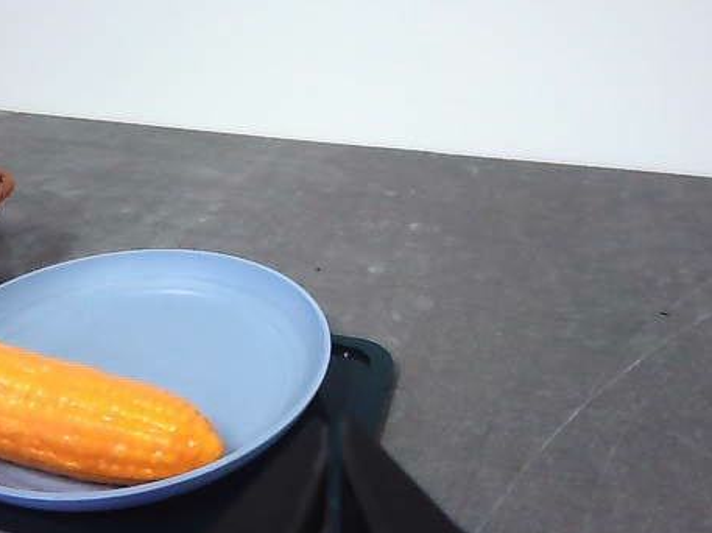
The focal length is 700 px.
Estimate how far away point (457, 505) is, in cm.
29.9
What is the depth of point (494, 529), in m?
0.289
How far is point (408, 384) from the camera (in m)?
0.376
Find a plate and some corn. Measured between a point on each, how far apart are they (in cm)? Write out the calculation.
Plate: at (209, 326), depth: about 39.9 cm
Corn: at (22, 405), depth: about 28.4 cm
Offset in the image plane: about 6.0 cm
Depth offset = 39.9 - 28.4 = 11.5 cm
Straight-line distance = sqrt(offset in the image plane^2 + depth offset^2) = sqrt(6.0^2 + 11.5^2) = 13.0 cm
